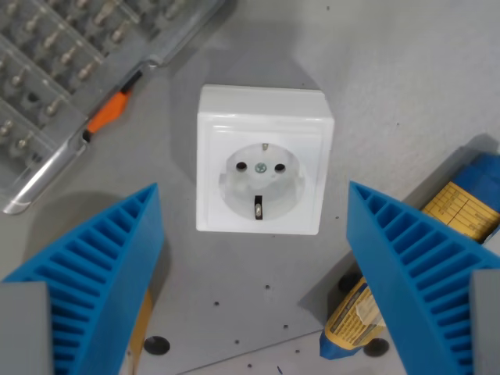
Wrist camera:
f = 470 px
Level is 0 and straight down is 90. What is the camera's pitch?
63°
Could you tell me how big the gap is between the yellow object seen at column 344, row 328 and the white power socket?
6.6 cm
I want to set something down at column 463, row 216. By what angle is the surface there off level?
48°
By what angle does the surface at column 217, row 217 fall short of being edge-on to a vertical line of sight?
86°
